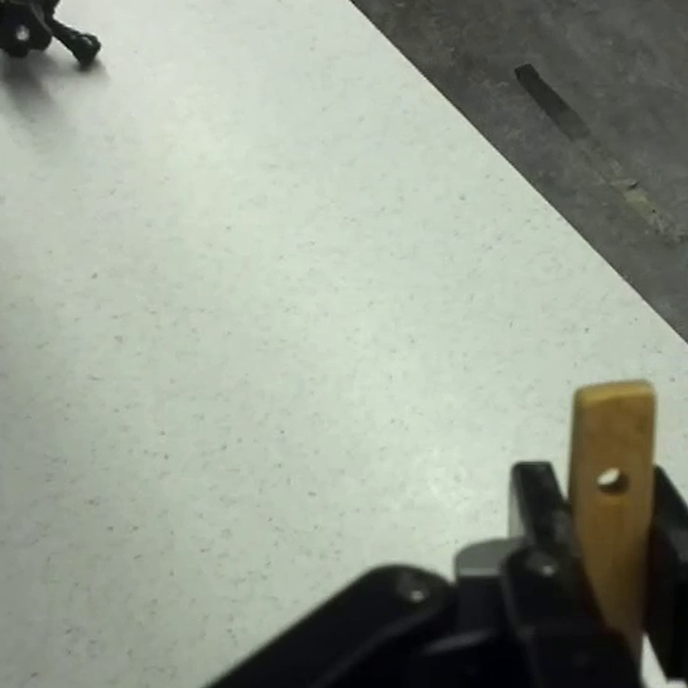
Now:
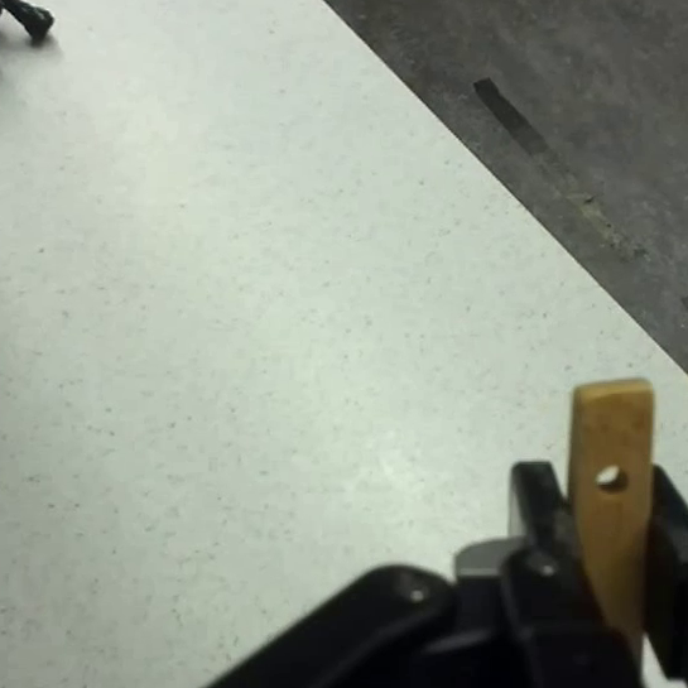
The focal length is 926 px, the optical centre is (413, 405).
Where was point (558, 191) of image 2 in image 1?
[601, 177]
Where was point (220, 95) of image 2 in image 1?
[263, 115]
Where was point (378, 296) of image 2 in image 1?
[421, 314]
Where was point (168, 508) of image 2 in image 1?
[222, 529]
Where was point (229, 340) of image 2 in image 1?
[277, 361]
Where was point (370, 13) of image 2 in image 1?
[409, 1]
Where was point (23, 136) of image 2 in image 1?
[75, 163]
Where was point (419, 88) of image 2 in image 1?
[459, 76]
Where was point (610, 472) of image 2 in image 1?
on the gripper
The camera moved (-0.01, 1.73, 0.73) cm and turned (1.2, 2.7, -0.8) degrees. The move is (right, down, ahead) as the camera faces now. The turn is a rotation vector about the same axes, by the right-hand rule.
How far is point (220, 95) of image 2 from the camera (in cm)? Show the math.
Same point in image 1: (263, 115)
Lens distortion: small
Corrected for the turn = (263, 115) rotated by (-1.2, -2.7, 0.8) degrees = (223, 131)
Disparity in y = 131 - 95 = 36 px
Pixels from centre = 131 - 405 = -274 px
Depth = (focal length * move down - pixels from centre * move ahead) / disparity = (926 * 1.73 - (-274) * 0.73) / 36 = (1601.98 - (-200.02)) / 36 = 1802 / 36 = 50.1 cm
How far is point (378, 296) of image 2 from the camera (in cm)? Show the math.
Same point in image 1: (421, 314)
Lens distortion: small
Corrected for the turn = (421, 314) rotated by (-1.2, -2.7, 0.8) degrees = (379, 333)
Disparity in y = 333 - 296 = 37 px
Pixels from centre = 333 - 405 = -72 px
Depth = (focal length * move down - pixels from centre * move ahead) / disparity = (926 * 1.73 - (-72) * 0.73) / 37 = (1601.98 - (-52.56)) / 37 = 1654.54 / 37 = 44.7 cm
